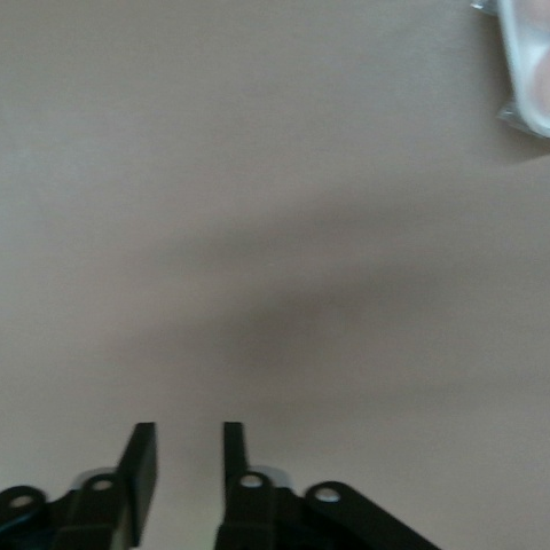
Getting the TCP in line with the box at (x=523, y=91) takes eighteen centimetres to the right and sixteen centimetres up.
For the fingertips to be even with the box at (x=523, y=91), the arm must advance nine centimetres.
